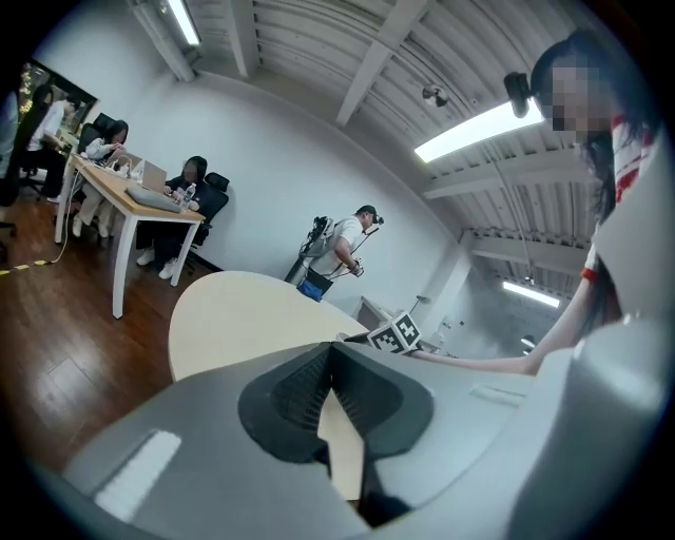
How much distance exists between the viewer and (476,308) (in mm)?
2838

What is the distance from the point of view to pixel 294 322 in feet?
1.786

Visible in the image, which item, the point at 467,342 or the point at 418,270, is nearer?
the point at 418,270

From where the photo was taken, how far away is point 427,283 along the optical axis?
241.5 centimetres

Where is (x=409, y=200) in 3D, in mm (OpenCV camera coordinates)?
(1122, -974, 2084)

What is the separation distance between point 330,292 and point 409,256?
4.261ft

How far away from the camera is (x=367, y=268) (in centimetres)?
215.8

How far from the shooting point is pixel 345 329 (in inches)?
29.51

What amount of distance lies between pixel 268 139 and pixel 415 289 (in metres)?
2.964

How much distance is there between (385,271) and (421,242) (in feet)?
2.486

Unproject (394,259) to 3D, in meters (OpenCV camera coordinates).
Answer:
(0.904, -0.111, 2.215)

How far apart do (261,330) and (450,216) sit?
2984 millimetres

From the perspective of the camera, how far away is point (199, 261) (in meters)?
1.677

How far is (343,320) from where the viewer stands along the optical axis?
2.840 ft

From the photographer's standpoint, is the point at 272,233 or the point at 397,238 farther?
the point at 397,238

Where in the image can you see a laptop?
[151,175]

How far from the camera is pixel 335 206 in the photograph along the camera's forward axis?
6.253 ft
